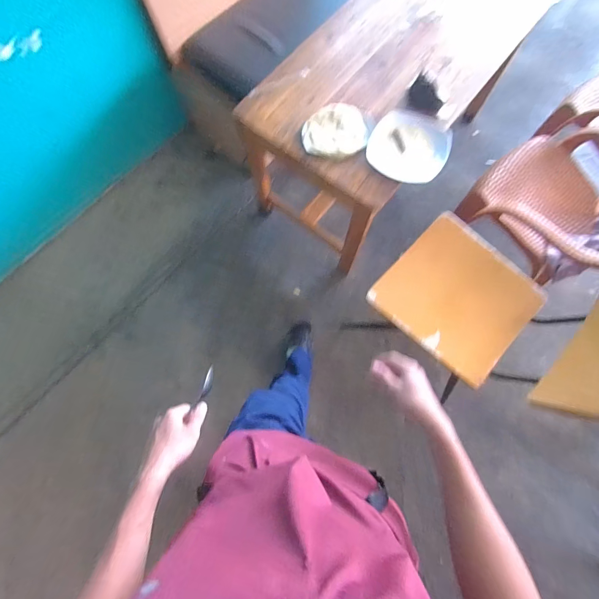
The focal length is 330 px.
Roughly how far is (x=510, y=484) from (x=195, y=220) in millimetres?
1864

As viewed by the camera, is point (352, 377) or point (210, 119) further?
point (210, 119)

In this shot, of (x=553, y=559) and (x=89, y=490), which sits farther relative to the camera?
(x=89, y=490)

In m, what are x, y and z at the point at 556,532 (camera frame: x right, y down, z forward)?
(1.020, 0.921, 1.297)

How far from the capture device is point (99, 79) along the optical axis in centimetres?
144.7

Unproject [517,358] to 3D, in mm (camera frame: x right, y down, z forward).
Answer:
(988, 265, 1483)

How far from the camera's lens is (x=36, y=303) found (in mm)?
1550

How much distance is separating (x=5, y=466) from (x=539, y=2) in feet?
9.179

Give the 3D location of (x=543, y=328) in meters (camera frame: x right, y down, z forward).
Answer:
(1.152, 0.138, 1.544)

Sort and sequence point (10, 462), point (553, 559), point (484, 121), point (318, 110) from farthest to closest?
point (484, 121) → point (10, 462) → point (553, 559) → point (318, 110)

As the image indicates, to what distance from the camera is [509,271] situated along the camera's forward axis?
1.093m

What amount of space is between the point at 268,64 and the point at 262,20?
18.1 centimetres

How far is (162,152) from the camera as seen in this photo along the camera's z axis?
69.11 inches

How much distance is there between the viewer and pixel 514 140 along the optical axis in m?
1.821

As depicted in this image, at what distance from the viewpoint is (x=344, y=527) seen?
343mm

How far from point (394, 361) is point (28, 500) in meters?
1.754

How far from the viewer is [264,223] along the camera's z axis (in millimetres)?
1616

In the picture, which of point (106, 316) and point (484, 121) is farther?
point (484, 121)

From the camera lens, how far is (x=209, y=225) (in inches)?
65.28

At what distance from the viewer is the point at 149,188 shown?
5.680 feet

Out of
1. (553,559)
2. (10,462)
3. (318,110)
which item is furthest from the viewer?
(10,462)

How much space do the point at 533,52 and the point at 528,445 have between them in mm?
2059

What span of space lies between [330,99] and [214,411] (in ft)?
4.086
